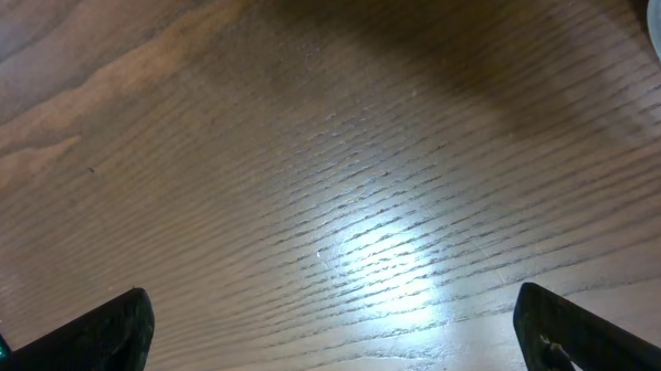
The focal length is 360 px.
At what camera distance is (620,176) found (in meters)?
0.136

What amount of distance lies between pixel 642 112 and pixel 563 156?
0.028 meters

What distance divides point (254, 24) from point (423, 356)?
174mm

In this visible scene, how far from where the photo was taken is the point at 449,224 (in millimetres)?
156

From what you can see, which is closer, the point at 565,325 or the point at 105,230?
the point at 565,325

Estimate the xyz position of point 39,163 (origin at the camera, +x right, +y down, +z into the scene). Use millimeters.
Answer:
(-158, -12, 191)

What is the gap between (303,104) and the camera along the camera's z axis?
0.498 ft

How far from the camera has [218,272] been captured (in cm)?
19.0

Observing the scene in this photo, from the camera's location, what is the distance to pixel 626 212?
5.49 inches

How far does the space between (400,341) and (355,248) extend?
56 mm

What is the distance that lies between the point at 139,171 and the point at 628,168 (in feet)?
0.700

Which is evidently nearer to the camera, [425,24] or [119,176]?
[425,24]

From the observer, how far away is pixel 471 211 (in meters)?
0.152

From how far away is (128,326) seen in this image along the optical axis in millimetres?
84

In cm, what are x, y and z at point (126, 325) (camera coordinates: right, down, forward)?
(-4.8, 3.3, 8.3)

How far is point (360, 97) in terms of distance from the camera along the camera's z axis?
14.6 centimetres

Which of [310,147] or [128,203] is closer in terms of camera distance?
[310,147]

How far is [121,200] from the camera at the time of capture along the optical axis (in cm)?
18.8

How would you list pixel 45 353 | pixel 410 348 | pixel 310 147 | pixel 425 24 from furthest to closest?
pixel 410 348 > pixel 310 147 > pixel 425 24 > pixel 45 353

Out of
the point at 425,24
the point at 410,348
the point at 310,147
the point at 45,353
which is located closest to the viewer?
the point at 45,353

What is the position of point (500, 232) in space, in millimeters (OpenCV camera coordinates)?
(72, 20, 152)

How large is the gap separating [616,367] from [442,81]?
10.4 centimetres
